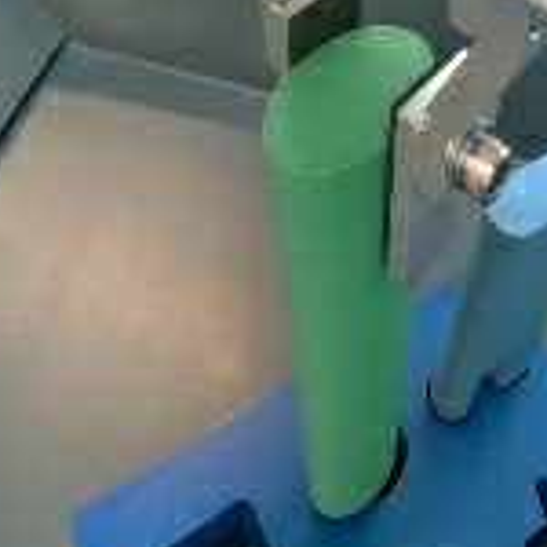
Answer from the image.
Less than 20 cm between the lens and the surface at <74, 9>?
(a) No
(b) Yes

(a) No

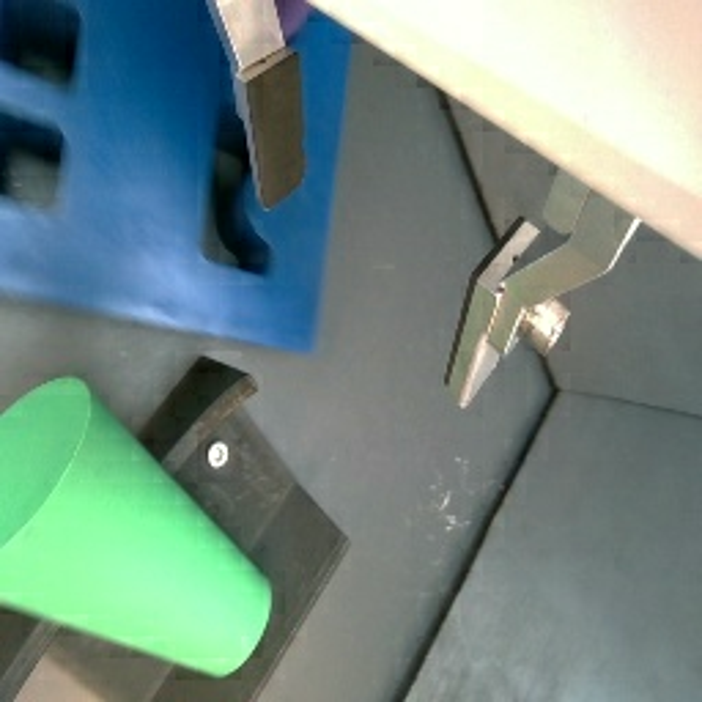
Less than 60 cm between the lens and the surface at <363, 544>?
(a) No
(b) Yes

(b) Yes

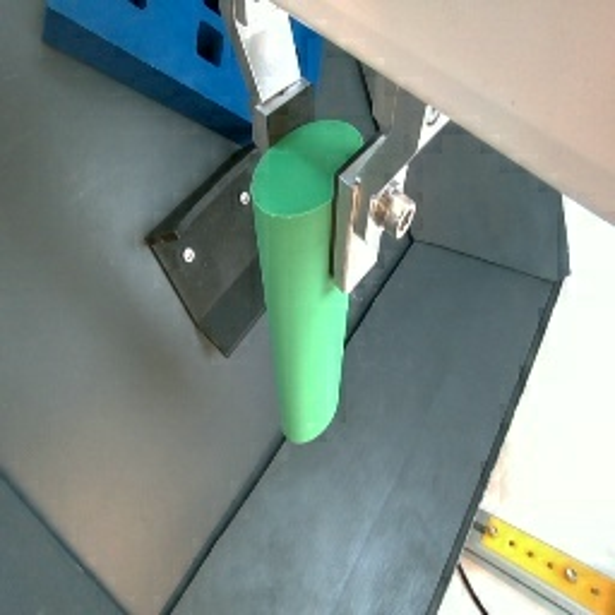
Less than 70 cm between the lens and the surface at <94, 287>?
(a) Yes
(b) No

(a) Yes

